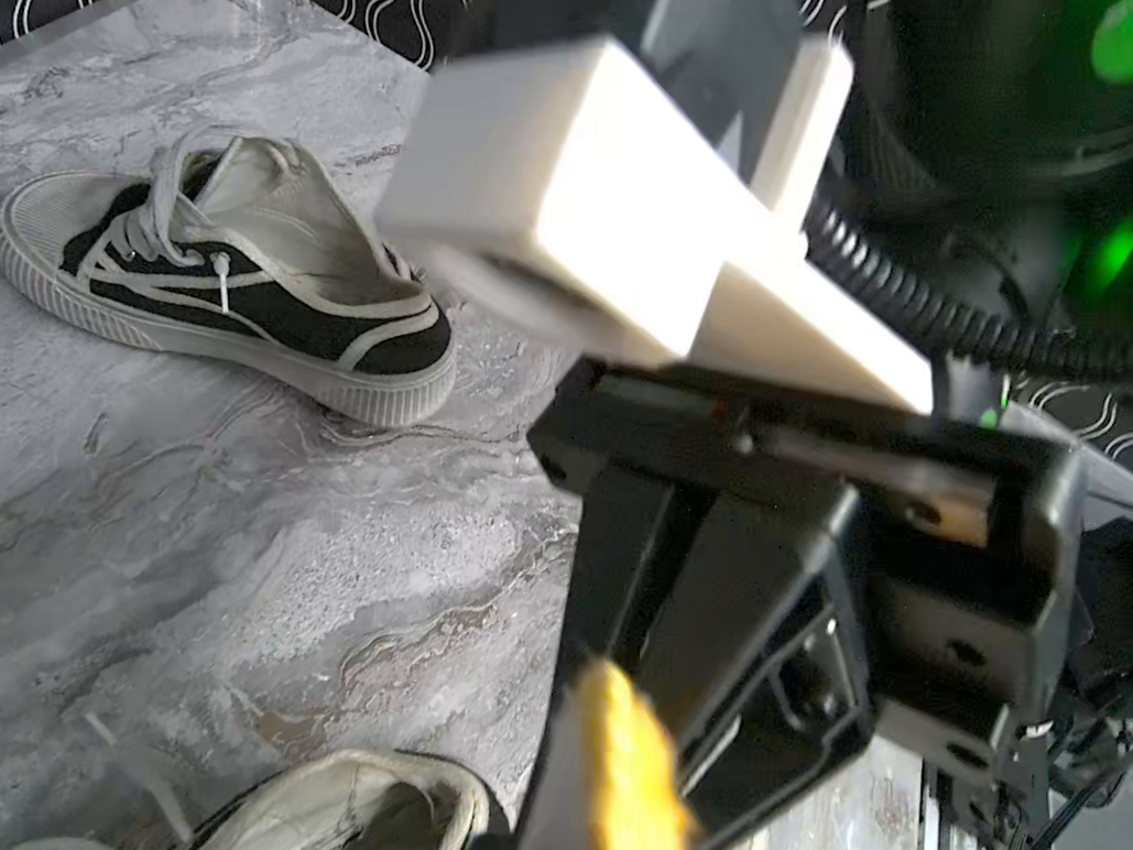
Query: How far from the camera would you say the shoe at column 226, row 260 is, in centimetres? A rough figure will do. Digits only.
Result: 34
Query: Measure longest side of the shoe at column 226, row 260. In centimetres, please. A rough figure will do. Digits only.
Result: 23
